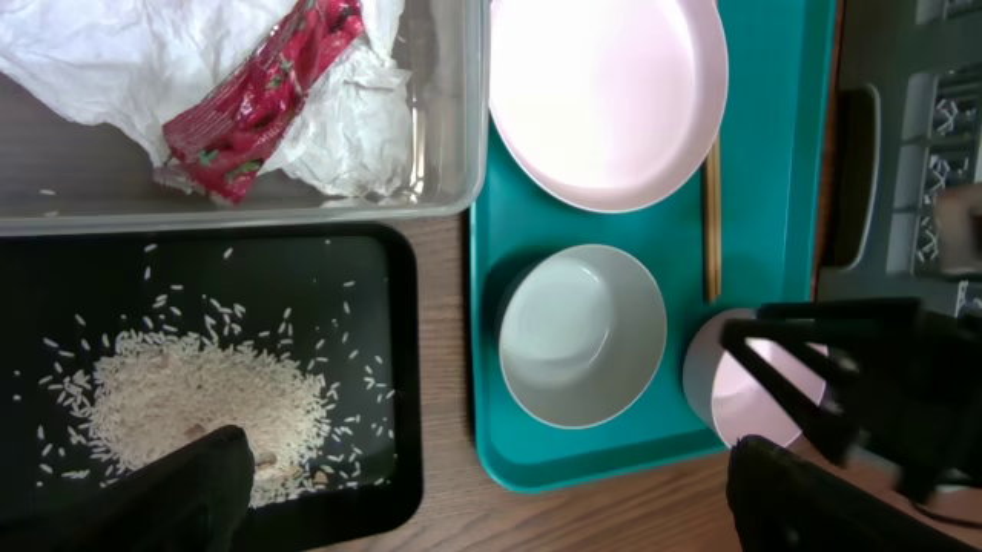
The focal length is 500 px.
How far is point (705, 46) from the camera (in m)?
0.362
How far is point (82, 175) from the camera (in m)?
0.253
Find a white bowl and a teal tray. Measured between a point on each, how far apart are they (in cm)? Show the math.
White bowl: pixel (585, 324), depth ≈ 36.9 cm
Teal tray: pixel (540, 457), depth ≈ 37.6 cm
Difference in the image plane ≈ 10.6 cm
Depth difference = 37.6 - 36.9 = 0.7 cm
Distance = √(difference in the image plane² + depth difference²) = √(10.6² + 0.7²) = 10.6 cm
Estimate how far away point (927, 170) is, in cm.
37.7
